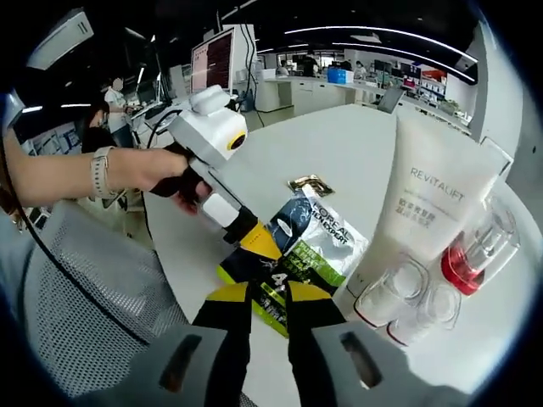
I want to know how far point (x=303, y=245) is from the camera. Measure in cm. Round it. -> 20
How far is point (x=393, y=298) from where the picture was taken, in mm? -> 62
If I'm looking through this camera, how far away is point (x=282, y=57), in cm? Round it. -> 417
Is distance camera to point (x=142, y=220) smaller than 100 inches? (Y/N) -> Y.
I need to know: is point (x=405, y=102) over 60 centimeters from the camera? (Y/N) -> Y.
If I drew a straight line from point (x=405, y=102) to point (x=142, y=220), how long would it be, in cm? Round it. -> 310
